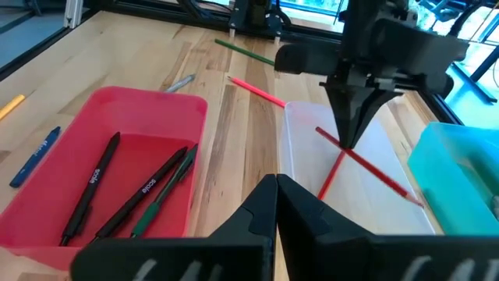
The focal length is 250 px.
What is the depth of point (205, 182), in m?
0.297
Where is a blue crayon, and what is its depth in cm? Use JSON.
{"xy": [21, 175], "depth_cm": 26.2}
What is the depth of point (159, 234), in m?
0.245
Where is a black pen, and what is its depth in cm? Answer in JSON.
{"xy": [76, 222], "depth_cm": 23.3}
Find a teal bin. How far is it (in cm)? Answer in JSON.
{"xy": [444, 172], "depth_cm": 30.8}
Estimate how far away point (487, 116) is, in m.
2.272
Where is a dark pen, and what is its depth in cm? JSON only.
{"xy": [148, 217], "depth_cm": 24.8}
